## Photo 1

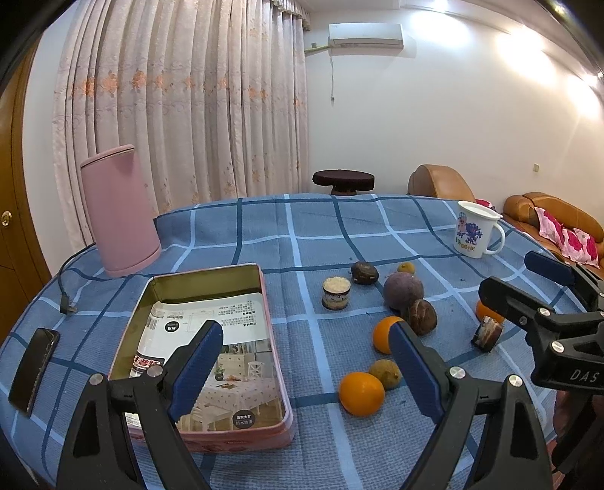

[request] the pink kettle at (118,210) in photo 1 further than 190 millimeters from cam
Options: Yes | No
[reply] Yes
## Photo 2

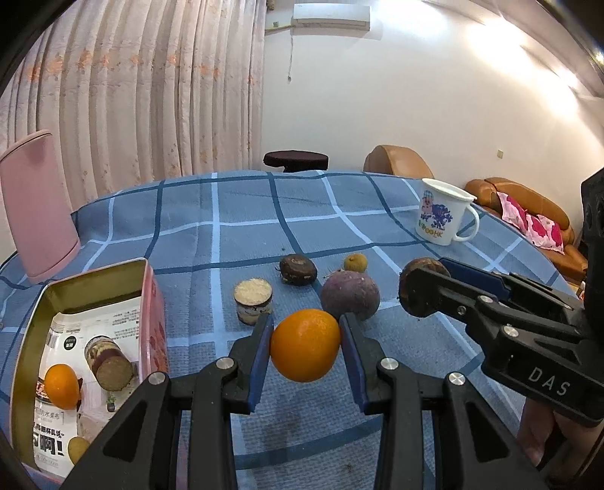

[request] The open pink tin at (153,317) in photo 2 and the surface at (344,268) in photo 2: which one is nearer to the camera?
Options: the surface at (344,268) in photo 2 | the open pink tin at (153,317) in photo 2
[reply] the open pink tin at (153,317) in photo 2
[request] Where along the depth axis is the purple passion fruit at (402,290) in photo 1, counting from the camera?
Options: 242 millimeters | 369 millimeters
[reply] 242 millimeters
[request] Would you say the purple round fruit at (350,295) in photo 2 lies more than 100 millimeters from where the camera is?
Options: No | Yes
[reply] Yes
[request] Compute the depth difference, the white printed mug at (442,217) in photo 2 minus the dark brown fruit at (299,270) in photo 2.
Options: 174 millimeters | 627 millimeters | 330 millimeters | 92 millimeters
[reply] 92 millimeters
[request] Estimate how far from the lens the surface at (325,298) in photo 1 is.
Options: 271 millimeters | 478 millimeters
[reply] 271 millimeters
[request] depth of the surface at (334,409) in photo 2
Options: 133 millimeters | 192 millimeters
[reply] 133 millimeters
